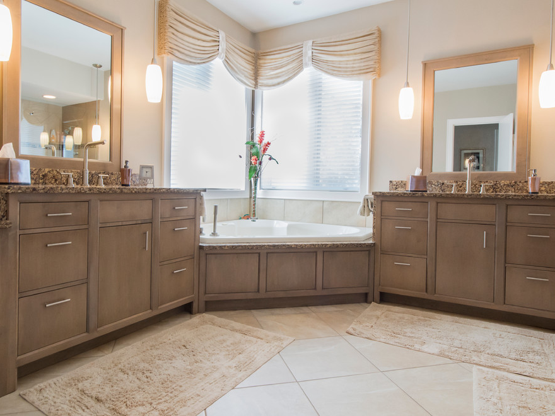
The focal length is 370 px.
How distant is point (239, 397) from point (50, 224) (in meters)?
1.18

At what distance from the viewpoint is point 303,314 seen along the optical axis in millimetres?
2682

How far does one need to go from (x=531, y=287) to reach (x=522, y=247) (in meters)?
0.27

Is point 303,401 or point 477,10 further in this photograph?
point 477,10

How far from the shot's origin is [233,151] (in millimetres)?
3861

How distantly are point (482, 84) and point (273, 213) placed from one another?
7.46ft

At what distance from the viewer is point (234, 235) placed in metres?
3.62

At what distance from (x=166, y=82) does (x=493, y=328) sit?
3.04 m

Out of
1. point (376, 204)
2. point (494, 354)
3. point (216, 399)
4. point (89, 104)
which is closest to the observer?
point (216, 399)

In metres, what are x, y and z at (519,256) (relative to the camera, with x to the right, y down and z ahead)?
(1.63, 0.32, 2.46)

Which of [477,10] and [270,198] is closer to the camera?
[477,10]

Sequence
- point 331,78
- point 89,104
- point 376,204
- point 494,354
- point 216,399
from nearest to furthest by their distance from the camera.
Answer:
point 216,399
point 494,354
point 89,104
point 376,204
point 331,78

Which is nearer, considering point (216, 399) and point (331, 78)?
point (216, 399)

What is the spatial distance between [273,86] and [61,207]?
2.66m

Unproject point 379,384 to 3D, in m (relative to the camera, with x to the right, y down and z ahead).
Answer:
(0.48, 0.83, 1.73)

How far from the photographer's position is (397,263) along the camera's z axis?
9.46ft

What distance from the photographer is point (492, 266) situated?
8.33 ft

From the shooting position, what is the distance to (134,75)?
9.16 feet

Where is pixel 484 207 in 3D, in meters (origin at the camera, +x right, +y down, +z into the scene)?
(1.45, 0.00, 2.56)

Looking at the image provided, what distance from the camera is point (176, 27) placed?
3.00 metres

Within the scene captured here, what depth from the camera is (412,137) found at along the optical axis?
3.30 meters

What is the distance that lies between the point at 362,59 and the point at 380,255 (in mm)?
1839

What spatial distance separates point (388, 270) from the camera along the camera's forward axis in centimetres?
291
